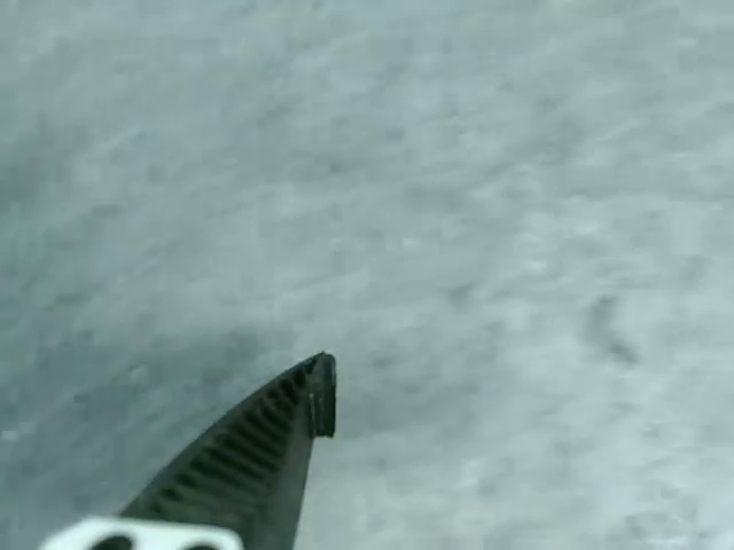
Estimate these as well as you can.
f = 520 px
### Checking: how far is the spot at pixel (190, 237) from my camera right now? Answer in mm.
Around 152 millimeters.

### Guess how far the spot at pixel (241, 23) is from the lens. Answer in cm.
Around 15.8 centimeters.

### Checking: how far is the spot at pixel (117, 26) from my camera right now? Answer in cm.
Around 15.5 centimeters.

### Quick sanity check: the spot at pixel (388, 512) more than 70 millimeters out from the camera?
Yes.

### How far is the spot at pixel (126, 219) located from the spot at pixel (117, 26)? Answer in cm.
Around 5.9 centimeters.

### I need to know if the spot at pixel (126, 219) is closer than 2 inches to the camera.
No.

